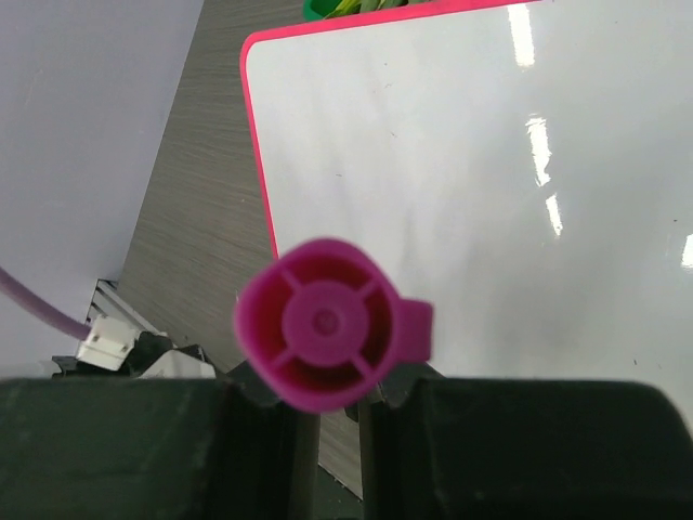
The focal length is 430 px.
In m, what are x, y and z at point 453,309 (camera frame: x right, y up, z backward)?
(0.060, -0.029, -0.244)

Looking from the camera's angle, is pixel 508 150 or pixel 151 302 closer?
pixel 508 150

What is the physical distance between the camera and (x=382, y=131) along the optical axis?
0.758 ft

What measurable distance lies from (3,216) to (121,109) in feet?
0.800

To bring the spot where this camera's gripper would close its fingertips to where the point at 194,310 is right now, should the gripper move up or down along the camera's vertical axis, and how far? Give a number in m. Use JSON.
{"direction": "down", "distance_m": 0.050}

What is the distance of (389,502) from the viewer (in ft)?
0.201

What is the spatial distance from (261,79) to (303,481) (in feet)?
0.889

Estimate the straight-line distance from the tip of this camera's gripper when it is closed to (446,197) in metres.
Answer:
0.100

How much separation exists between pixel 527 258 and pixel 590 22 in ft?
0.320

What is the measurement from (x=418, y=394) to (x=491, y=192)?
6.98 inches

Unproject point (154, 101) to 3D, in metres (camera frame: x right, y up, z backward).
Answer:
(-0.340, 0.277, -0.737)

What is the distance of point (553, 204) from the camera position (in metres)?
0.181

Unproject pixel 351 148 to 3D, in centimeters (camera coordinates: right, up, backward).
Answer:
(0.2, 6.6, -25.2)

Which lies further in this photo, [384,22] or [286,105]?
[286,105]

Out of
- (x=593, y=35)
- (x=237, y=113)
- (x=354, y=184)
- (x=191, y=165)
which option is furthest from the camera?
(x=191, y=165)

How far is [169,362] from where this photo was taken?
0.187m

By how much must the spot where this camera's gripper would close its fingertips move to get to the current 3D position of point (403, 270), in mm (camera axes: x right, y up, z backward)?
(37, 11, -111)

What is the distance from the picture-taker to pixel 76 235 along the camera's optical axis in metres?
0.715

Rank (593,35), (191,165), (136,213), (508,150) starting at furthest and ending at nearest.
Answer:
1. (136,213)
2. (191,165)
3. (508,150)
4. (593,35)

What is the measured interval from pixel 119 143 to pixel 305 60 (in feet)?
1.969

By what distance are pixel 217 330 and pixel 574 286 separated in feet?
1.435

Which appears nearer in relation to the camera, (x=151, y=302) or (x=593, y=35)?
(x=593, y=35)

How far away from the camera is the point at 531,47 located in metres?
0.165

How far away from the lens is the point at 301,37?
0.805 feet

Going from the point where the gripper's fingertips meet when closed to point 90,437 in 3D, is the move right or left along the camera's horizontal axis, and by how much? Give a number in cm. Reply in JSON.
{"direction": "left", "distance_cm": 1.6}

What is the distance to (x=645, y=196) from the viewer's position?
15.6cm

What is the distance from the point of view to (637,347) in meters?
0.179
